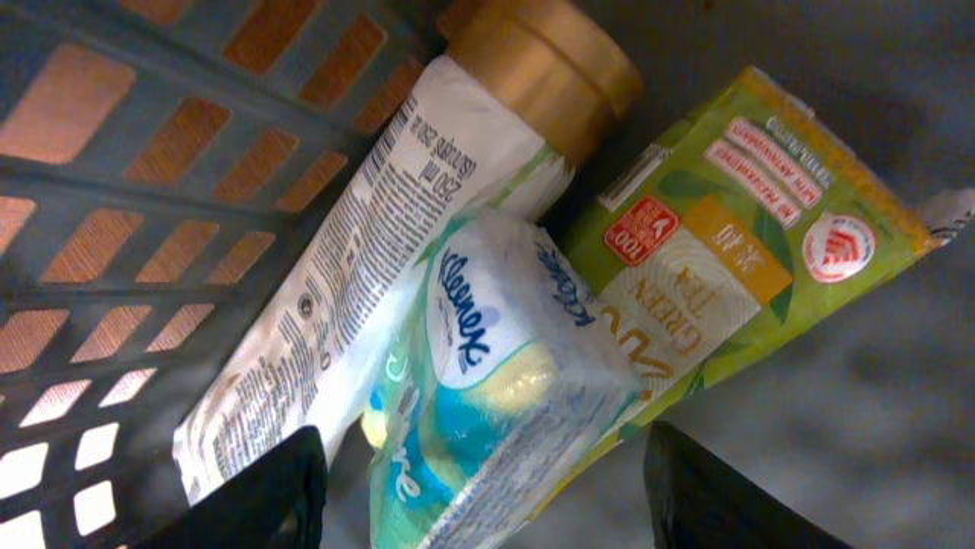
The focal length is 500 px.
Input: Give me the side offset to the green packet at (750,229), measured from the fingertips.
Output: Right 2.1 inches.
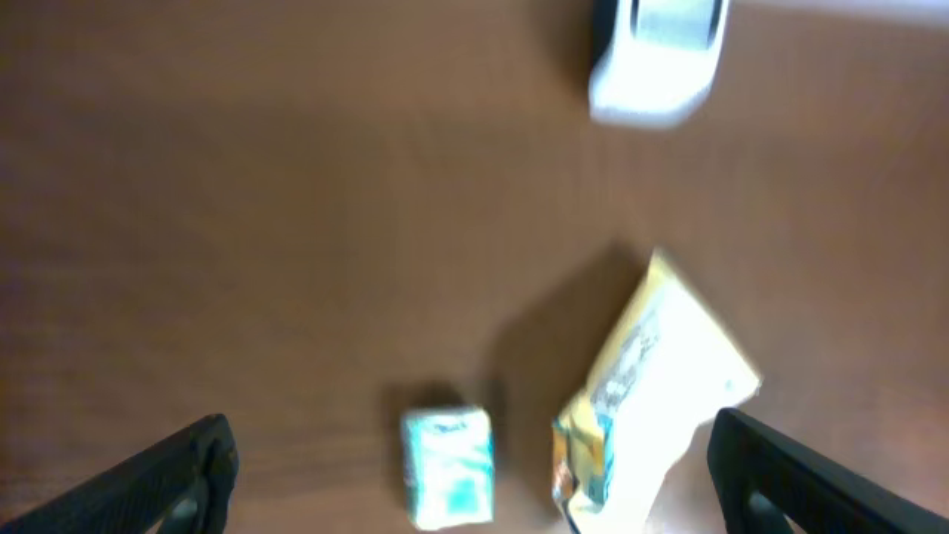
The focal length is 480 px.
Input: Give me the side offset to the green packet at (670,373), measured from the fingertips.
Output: Right 5.2 inches.
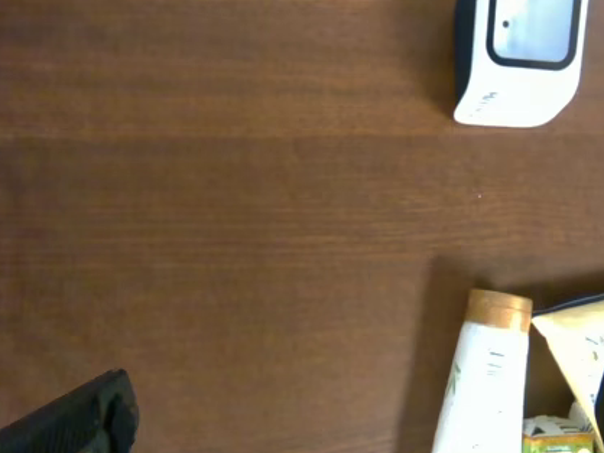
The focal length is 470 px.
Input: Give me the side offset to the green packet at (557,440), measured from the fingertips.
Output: Right 5.4 inches.
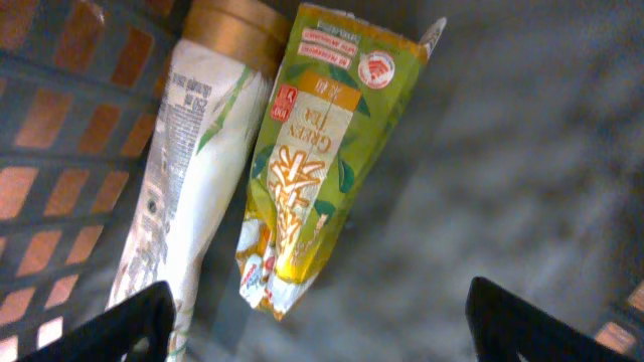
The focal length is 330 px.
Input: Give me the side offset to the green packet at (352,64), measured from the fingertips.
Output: Right 0.5 inches.
